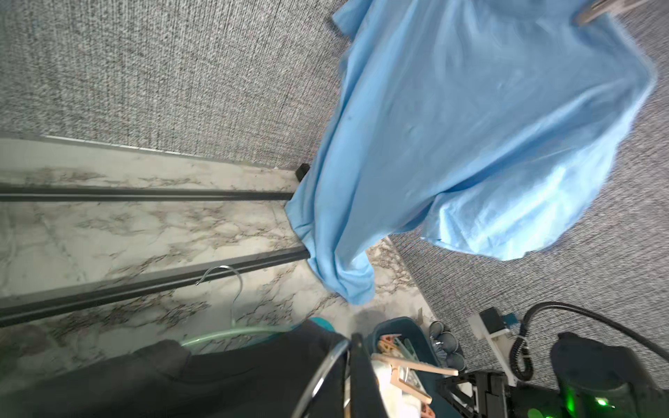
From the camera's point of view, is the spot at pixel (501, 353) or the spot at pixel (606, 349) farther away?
the spot at pixel (501, 353)

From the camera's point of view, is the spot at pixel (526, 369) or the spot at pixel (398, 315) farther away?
the spot at pixel (398, 315)

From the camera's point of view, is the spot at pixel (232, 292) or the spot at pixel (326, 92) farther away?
the spot at pixel (326, 92)

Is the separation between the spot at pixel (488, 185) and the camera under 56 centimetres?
yes

